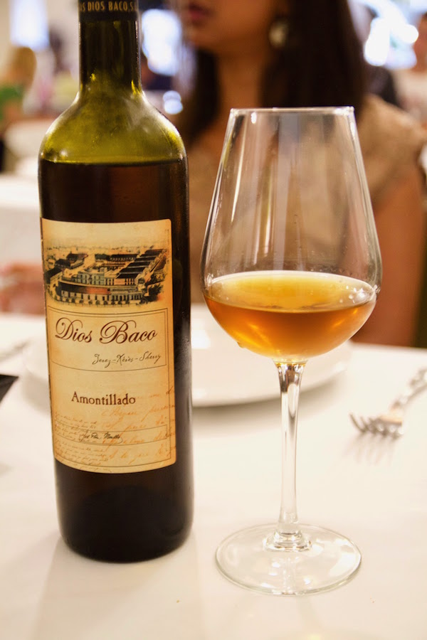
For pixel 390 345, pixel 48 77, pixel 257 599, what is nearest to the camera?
pixel 257 599

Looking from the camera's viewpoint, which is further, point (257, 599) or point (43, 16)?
point (43, 16)

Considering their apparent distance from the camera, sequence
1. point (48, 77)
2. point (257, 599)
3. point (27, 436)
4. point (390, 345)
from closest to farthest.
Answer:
point (257, 599)
point (27, 436)
point (390, 345)
point (48, 77)

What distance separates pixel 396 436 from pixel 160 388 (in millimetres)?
337

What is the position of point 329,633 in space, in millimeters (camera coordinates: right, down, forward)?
(76, 204, 480)

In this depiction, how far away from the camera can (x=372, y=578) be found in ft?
1.79

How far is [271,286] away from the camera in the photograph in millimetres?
583

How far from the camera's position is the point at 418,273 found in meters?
1.86

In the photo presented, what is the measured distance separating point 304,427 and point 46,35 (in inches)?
212

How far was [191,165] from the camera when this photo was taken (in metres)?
2.11

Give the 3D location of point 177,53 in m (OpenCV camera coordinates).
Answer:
(-0.13, -0.97, 2.68)

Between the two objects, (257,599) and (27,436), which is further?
(27,436)

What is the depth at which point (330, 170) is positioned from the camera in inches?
21.8

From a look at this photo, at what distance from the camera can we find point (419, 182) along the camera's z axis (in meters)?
1.93

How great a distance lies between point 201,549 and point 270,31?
5.67ft

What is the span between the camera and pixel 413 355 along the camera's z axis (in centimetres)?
103

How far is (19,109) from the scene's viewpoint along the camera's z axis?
4371 mm

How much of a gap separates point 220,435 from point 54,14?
5.47m

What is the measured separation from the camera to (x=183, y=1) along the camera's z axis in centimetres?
180

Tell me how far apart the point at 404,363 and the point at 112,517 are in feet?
1.82

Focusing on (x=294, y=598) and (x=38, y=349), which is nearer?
(x=294, y=598)

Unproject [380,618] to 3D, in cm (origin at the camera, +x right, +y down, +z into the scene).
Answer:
(11, 20, 50)

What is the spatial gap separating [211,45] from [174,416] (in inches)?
64.6
